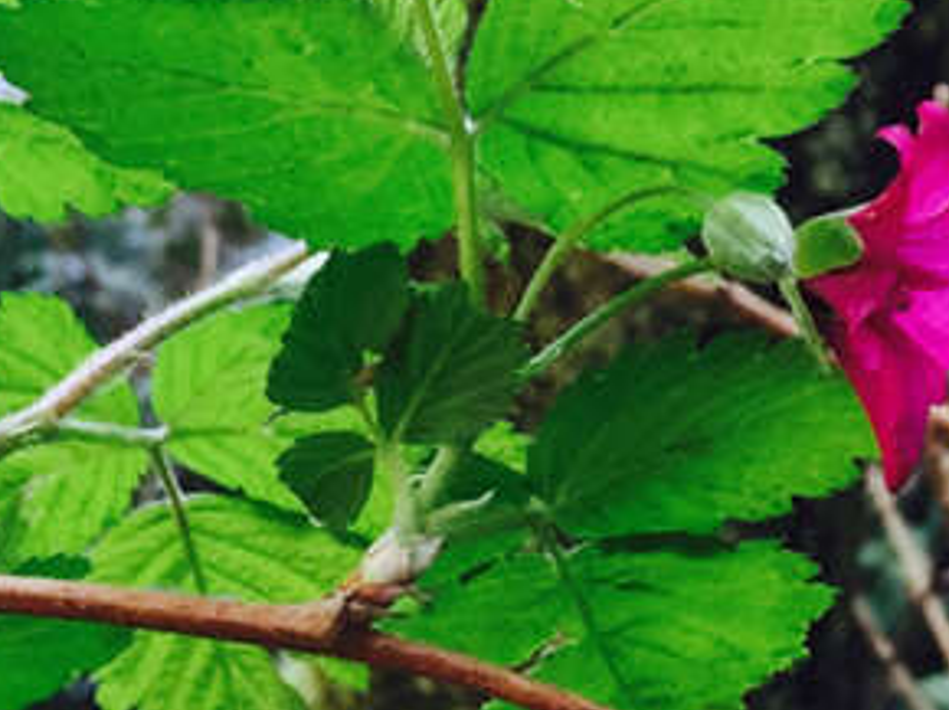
The Euclidean distance from the magenta flower seen at 908,286 to the small green leaflet seen at 698,17 measures 3.1 centimetres.
